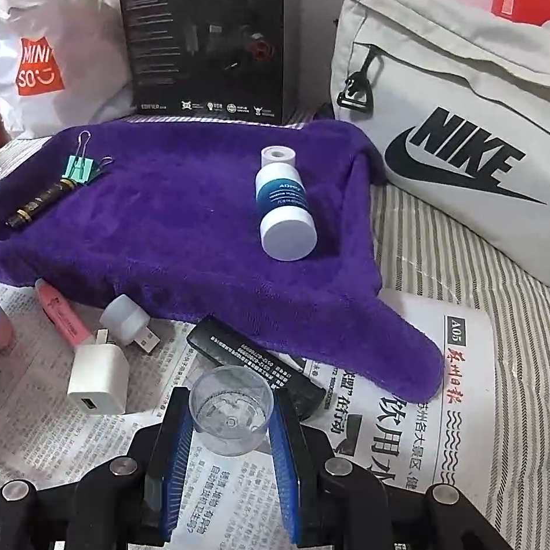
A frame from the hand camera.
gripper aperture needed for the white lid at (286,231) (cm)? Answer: It measures about 3.5 cm.
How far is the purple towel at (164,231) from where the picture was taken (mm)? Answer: 262 mm from the camera.
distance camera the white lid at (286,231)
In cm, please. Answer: Looks like 21.6 cm.
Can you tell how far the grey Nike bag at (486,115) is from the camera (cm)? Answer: About 19.3 cm.
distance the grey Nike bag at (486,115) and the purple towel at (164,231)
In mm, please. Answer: About 272 mm, straight-line.
